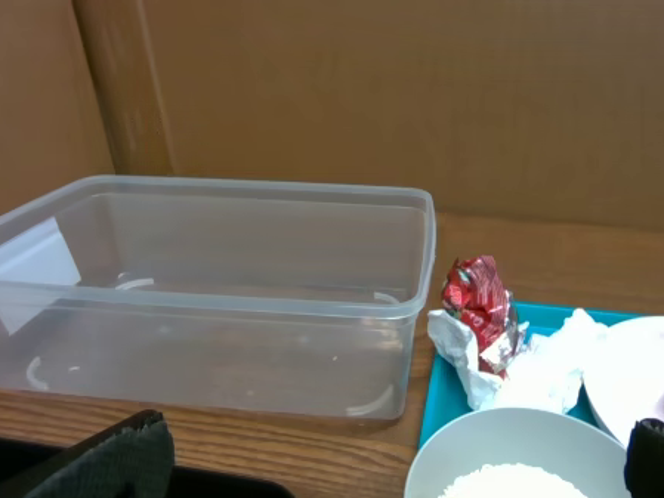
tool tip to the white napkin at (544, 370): 9.5 inches
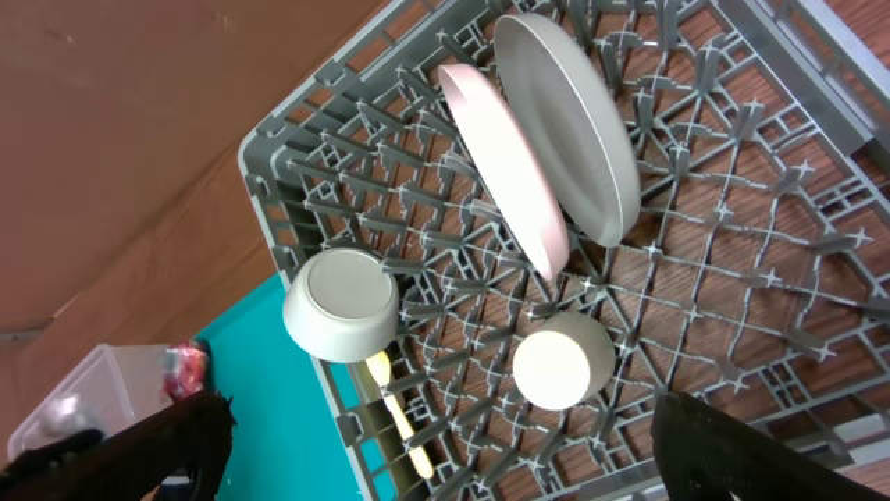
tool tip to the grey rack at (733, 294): 14.3 inches
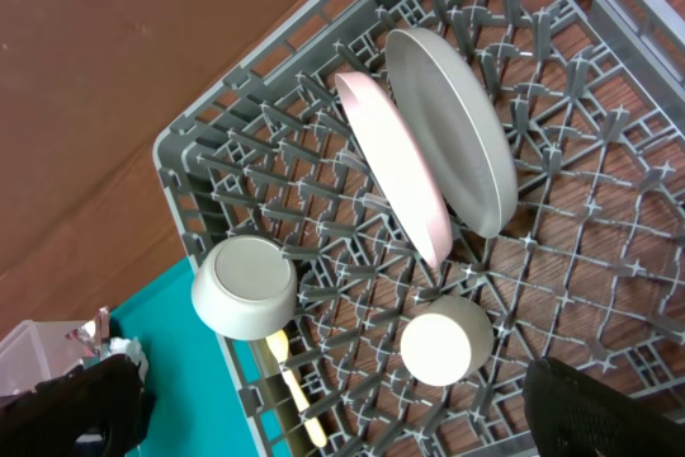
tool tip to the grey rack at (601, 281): 14.5 inches
